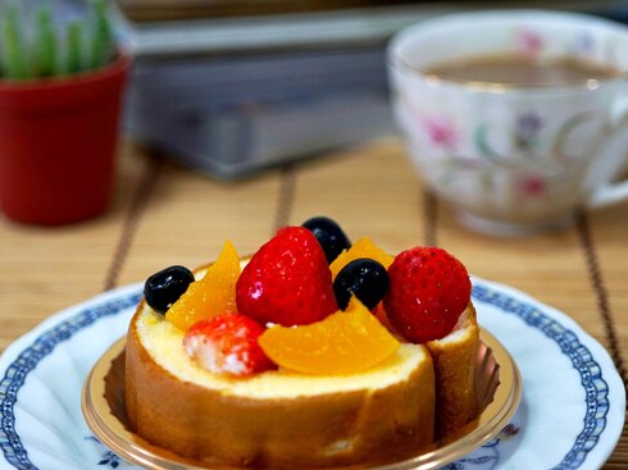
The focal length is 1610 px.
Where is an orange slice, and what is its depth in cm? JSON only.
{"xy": [331, 343], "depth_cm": 40.6}
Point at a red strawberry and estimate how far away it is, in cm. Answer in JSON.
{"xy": [287, 281], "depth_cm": 41.3}
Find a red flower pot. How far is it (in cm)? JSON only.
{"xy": [50, 141], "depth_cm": 60.9}
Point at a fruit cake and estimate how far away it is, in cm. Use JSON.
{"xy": [303, 354], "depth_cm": 40.4}
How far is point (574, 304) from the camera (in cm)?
54.0
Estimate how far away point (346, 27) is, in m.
0.68
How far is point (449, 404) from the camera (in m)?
0.43
